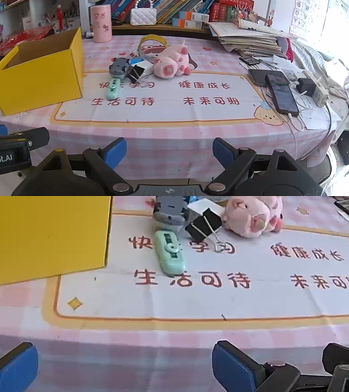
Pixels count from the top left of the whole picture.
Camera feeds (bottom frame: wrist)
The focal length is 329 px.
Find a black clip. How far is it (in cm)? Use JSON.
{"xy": [202, 227], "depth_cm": 40.2}
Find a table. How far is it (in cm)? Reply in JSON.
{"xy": [82, 360], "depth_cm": 28.7}
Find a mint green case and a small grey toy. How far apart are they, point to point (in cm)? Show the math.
Mint green case: at (170, 252), depth ≈ 36.3 cm
Small grey toy: at (171, 205), depth ≈ 39.8 cm
Gap in the image plane ≈ 6.1 cm
Depth gap = 39.8 - 36.3 = 3.5 cm
Straight-line distance = sqrt(gap in the image plane^2 + depth gap^2) = sqrt(6.1^2 + 3.5^2) = 7.0 cm
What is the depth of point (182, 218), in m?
0.390
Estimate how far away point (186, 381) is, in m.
0.309
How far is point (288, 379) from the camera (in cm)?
8.5
